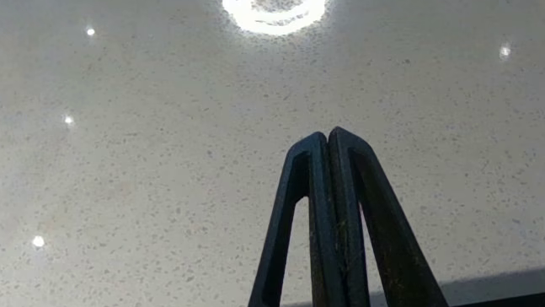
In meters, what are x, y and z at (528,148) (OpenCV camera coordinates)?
(0.195, -0.003, 0.409)

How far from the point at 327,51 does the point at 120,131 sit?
0.205 m

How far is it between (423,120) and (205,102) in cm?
19.0

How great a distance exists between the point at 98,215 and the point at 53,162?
0.081 m

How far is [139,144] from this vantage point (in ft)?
1.514

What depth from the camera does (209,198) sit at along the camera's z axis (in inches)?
16.19

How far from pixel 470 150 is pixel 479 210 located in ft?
0.189

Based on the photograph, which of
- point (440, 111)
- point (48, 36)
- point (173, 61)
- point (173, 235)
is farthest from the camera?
point (48, 36)

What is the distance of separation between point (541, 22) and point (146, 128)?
1.249ft

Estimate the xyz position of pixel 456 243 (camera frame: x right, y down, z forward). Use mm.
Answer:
(123, 61, 359)

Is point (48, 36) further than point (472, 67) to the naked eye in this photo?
Yes

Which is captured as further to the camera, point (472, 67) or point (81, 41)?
point (81, 41)

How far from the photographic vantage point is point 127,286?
367mm

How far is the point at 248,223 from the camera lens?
0.391 metres

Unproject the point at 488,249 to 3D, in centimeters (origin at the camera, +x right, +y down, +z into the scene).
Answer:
(14.3, 6.4, 35.3)

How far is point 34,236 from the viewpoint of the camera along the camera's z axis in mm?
407

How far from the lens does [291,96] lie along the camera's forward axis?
0.480 m

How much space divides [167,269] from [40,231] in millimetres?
110

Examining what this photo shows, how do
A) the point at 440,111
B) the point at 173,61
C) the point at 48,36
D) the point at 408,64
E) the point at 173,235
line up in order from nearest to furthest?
the point at 173,235 → the point at 440,111 → the point at 408,64 → the point at 173,61 → the point at 48,36

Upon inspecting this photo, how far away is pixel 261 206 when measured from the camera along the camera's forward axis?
400 mm

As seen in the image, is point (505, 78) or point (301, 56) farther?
point (301, 56)

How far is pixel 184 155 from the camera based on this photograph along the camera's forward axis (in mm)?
446

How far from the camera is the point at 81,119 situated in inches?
19.42
